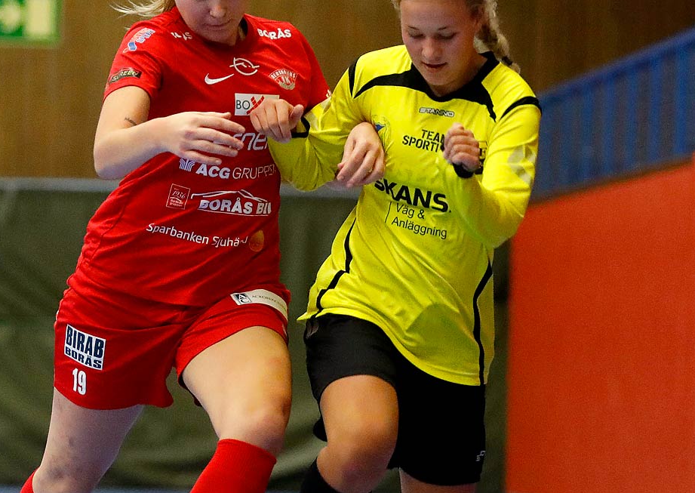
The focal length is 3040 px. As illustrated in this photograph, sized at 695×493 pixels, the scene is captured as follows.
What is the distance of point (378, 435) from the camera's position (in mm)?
6023

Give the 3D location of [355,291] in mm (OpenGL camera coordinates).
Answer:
(18, -99, -6630)

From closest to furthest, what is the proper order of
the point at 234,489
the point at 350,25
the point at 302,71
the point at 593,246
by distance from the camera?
the point at 234,489 → the point at 302,71 → the point at 593,246 → the point at 350,25

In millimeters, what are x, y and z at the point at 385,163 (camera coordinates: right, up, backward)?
(79, 175, -6424)

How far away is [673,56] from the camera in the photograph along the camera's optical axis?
729 inches

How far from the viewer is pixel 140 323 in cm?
622

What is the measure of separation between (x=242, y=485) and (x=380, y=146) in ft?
2.79

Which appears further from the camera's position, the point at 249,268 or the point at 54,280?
the point at 54,280

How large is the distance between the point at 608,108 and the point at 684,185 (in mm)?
2610

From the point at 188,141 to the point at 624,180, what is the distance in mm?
14079

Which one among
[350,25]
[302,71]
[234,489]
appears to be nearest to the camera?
[234,489]

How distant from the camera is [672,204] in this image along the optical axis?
709 inches

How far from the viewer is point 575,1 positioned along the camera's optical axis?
2560 cm

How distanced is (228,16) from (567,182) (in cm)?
1584

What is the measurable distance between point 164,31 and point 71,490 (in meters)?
1.02

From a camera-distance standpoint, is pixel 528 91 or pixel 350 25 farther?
pixel 350 25

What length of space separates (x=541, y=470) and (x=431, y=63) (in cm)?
1604

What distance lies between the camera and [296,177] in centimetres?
638

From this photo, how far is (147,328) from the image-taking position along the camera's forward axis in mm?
6202

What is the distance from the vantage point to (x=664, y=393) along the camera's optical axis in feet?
59.1

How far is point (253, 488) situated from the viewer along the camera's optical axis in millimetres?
5699

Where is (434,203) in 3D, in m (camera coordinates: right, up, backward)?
(0.18, 0.09, -6.46)

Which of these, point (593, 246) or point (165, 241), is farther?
point (593, 246)
